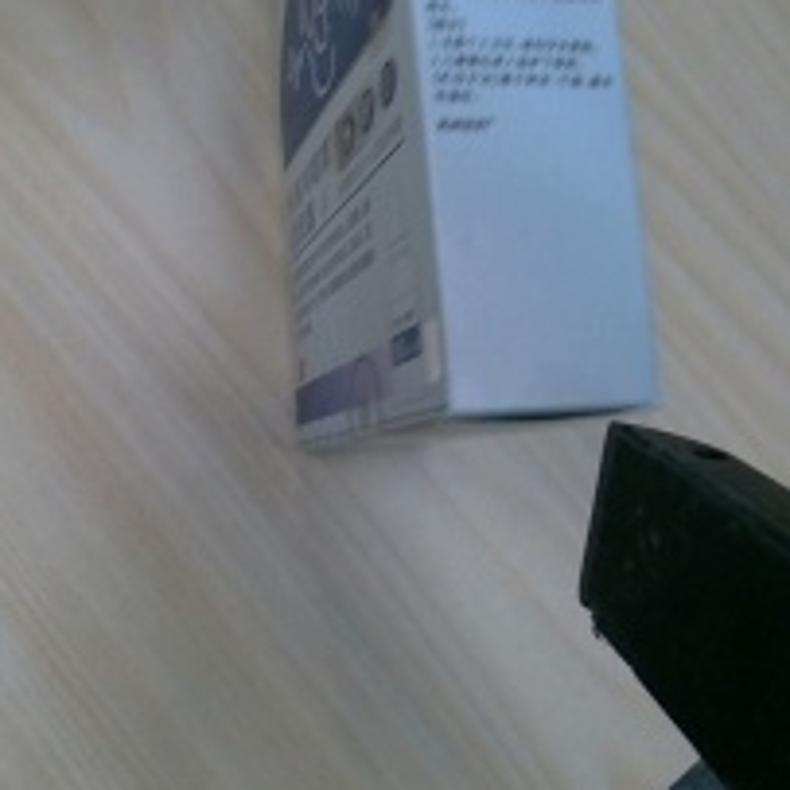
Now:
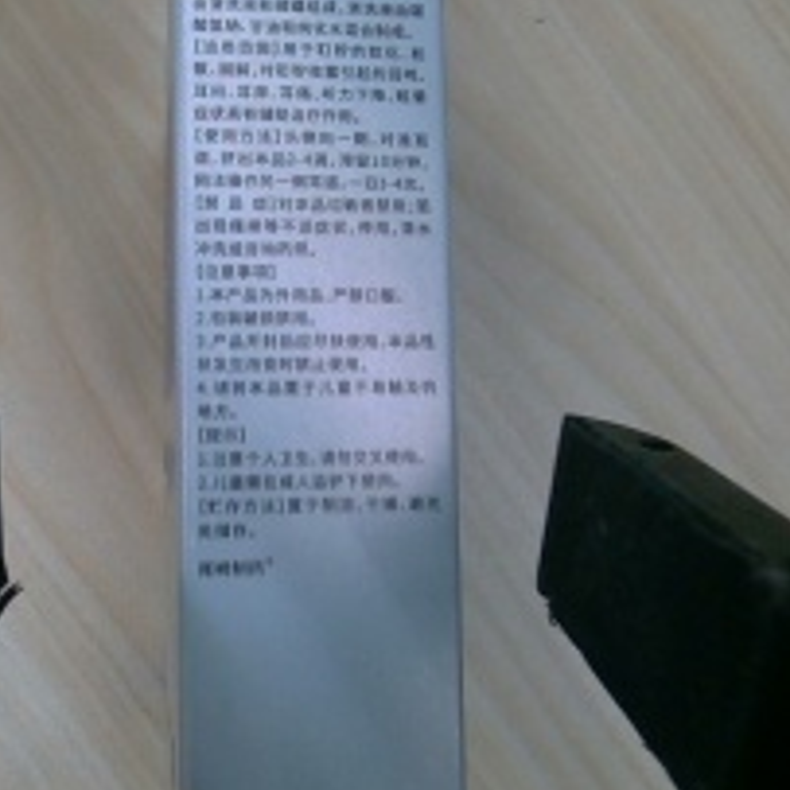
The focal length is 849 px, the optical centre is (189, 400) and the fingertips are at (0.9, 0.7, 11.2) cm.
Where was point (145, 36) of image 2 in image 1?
out of view
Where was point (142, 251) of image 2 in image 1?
[249, 42]
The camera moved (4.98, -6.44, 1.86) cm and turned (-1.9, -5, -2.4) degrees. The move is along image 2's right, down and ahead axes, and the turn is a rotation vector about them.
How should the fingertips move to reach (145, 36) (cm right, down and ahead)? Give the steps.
In image 1: out of view, so can't triangulate
Estimated depth ≈ 19.9 cm
Right of the camera = (x − centre x) × depth ÷ focal length = (145 − 189) × 19.9 ÷ 849 = -1.0 cm
Down from the camera = (y − centre y) × depth ÷ focal length = (36 − 400) × 19.9 ÷ 849 = -8.5 cm
From the fingertips = (right, down, depth) − fingertips = (-1.0, -8.5, 19.9) − (0.9, 0.7, 11.2) = (-1.9, -9.2, 8.7) cm
Between the fingers? no
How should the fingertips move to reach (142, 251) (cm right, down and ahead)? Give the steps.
In image 1: (249, 42)
Lens distortion: small
Corrected for the turn = (249, 42) rotated by (1.9, 5, 2.4) degrees = (342, 9)
Parallax in y = 9 − 251 = -242 px
Pixels from centre = 9 − 400 = -391 px
Depth = (focal length × move down − pixels from centre × move ahead) ÷ parallax = (849 × (-6.44) − (-391) × 1.86) ÷ (-242) = (-5467.56 − (-727.26)) ÷ (-242) = -4740.3 ÷ (-242) = 19.6 cm
Right of the camera = (x − centre x) × depth ÷ focal length = (142 − 189) × 19.6 ÷ 849 = -1.1 cm
Down from the camera = (y − centre y) × depth ÷ focal length = (251 − 400) × 19.6 ÷ 849 = -3.4 cm
From the fingertips = (right, down, depth) − fingertips = (-1.1, -3.4, 19.6) − (0.9, 0.7, 11.2) = (-2.0, -4.1, 8.4) cm
Between the fingers? no
